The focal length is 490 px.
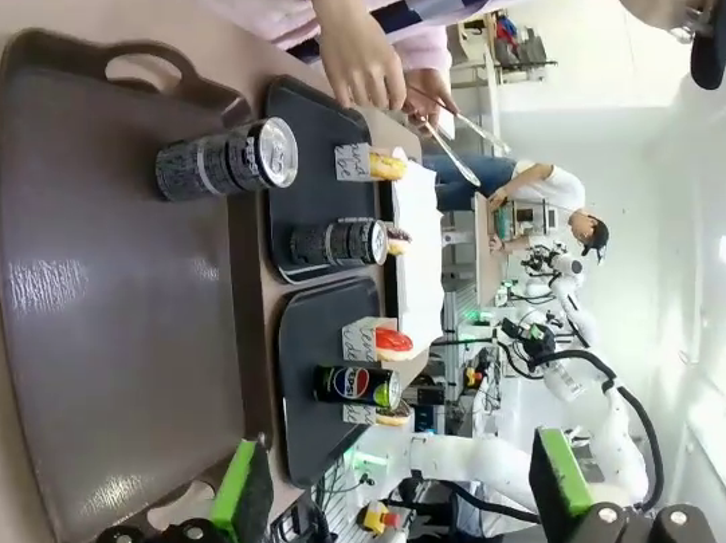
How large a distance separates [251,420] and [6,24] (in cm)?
43.8

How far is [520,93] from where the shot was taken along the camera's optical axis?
11.850 feet

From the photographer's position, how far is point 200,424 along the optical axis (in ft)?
1.402

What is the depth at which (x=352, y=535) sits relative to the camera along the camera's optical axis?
3.718 feet

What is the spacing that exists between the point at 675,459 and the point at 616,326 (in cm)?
118.9

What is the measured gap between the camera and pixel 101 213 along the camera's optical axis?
32.8cm

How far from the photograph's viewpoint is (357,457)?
3.742ft

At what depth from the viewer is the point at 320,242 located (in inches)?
22.53

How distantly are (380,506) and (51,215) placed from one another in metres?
1.250

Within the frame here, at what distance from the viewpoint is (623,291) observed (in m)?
3.493

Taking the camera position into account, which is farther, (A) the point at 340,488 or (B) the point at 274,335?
(A) the point at 340,488

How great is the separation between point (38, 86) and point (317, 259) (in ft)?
1.239

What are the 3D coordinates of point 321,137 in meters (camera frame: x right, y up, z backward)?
(-0.060, 0.193, -0.680)

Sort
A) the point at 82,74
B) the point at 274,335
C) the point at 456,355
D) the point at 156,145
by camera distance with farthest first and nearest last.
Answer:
1. the point at 456,355
2. the point at 274,335
3. the point at 156,145
4. the point at 82,74

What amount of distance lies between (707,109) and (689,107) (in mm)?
257

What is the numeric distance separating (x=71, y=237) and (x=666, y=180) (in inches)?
156.69

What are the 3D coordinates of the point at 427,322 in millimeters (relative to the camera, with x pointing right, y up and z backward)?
(142, -112, -1059)

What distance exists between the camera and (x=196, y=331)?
0.430m

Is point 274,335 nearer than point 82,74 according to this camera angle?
No

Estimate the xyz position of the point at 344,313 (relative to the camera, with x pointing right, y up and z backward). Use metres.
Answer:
(-0.029, -0.063, -0.739)

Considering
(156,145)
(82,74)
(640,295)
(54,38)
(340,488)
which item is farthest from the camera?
(640,295)

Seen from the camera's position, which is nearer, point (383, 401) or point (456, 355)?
point (383, 401)

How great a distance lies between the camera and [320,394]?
0.641m
